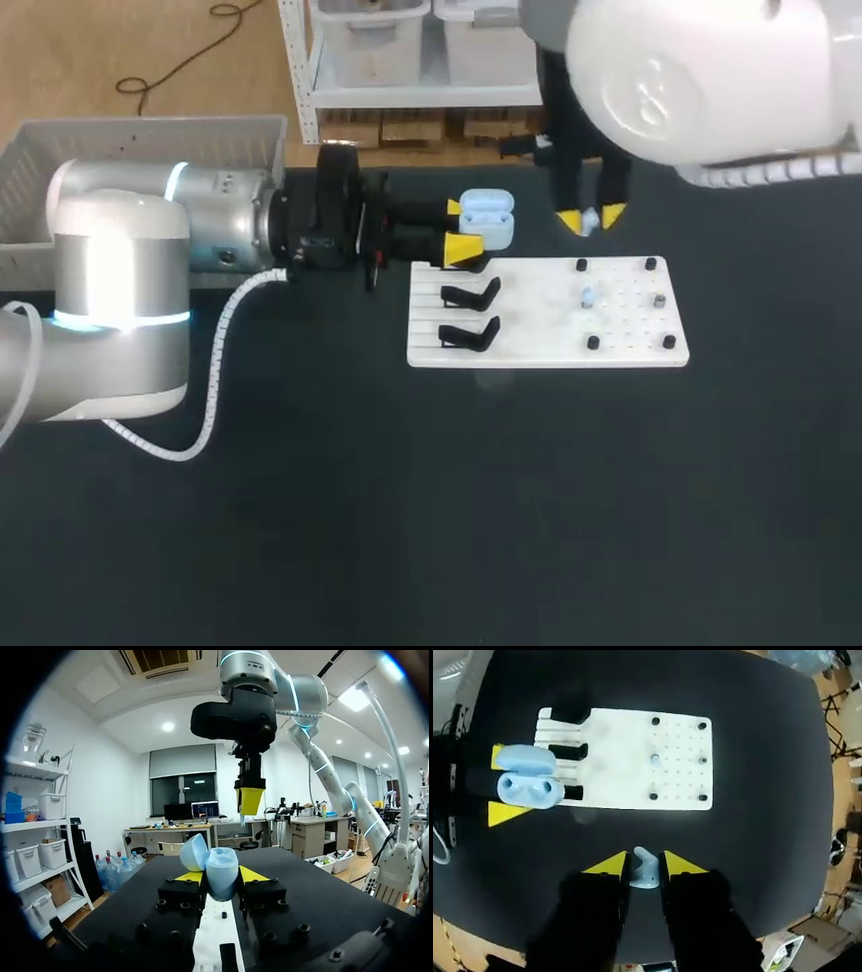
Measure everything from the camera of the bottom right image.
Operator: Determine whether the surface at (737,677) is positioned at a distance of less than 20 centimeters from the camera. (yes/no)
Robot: no
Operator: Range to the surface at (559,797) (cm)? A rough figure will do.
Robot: approx. 13 centimeters
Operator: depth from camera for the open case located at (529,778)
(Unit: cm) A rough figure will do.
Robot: approx. 13 centimeters
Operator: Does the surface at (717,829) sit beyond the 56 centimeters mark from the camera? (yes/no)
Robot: no
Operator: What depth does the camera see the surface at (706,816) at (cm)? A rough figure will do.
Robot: approx. 34 centimeters
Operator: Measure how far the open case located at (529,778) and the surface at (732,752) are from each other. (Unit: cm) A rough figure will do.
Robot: approx. 33 centimeters
